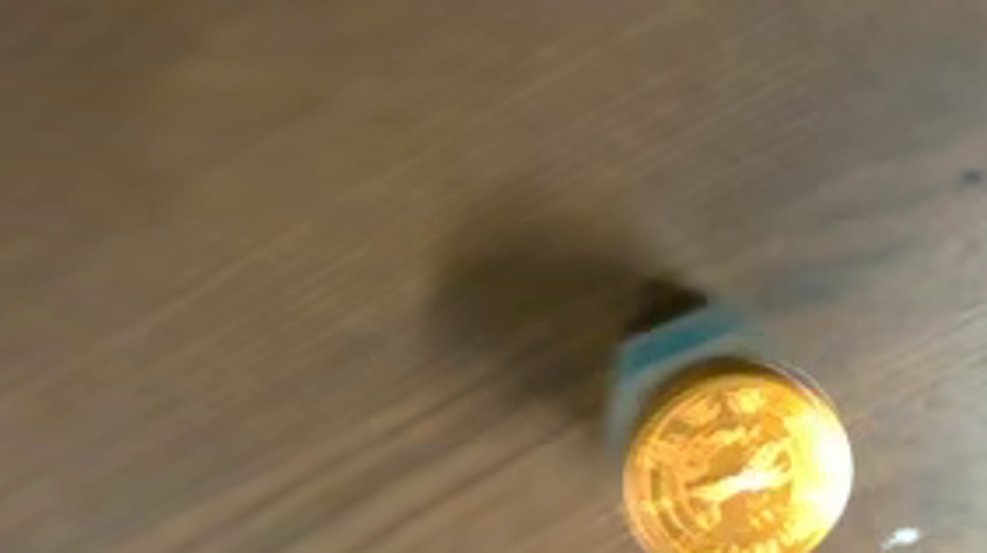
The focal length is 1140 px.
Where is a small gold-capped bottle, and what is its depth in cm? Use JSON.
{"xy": [729, 439], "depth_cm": 19.5}
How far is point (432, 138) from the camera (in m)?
0.229
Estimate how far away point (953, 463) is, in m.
0.252
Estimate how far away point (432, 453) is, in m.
0.249
